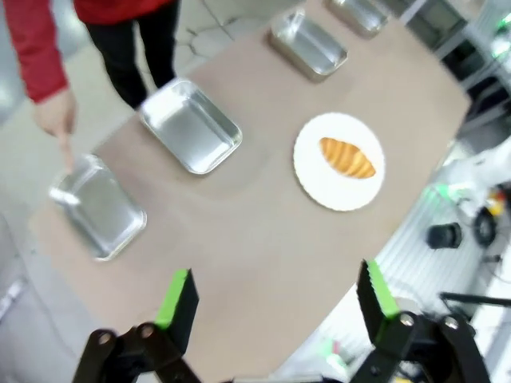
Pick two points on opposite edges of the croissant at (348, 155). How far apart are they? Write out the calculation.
Actual size ≈ 6.8 cm
Endpoints: (338, 171), (355, 145)
Apparent size = √((355 - 338)² + (171 - 145)²) = 31 px
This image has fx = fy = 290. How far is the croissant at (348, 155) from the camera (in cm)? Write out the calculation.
Distance = focal length · actual size / apparent size = 290 · 6.8 / 31 = 63.6 cm
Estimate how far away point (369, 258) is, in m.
0.619
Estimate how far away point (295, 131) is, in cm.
63.0
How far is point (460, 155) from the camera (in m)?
0.889
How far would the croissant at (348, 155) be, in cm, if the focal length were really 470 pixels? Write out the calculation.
Distance = focal length · actual size / apparent size = 470 · 6.8 / 31 = 103.1 cm
